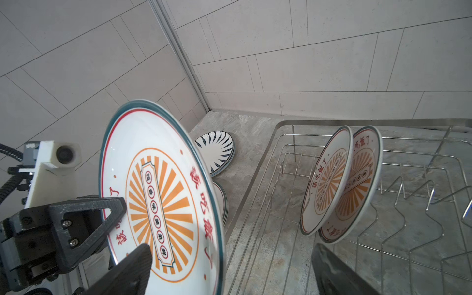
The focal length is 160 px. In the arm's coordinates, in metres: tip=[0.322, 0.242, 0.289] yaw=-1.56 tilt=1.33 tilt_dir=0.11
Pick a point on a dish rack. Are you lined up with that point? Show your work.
Dish rack: pixel (407, 247)
Spot straight below the gripper: (225, 253)
Error right in the image: about 0.207 m
Error up in the image: about 0.071 m
Image right, in the arm's axes = (cos(yaw), sin(yaw)) = (cos(-1.56), sin(-1.56)) = (0.011, -1.000)
Image up, in the arm's axes = (-sin(yaw), cos(yaw)) = (1.000, 0.011)
Move = error right * image right + error up * image up = 0.207 * (0.011, -1.000) + 0.071 * (1.000, 0.011) = (0.073, -0.206) m
New position = tip + move = (0.322, 0.242) + (0.073, -0.206) = (0.395, 0.036) m
Distance to move = sqrt(0.073^2 + (-0.206)^2) = 0.219 m
Lined up (within 0.02 m)? 0.219 >= 0.02, so no
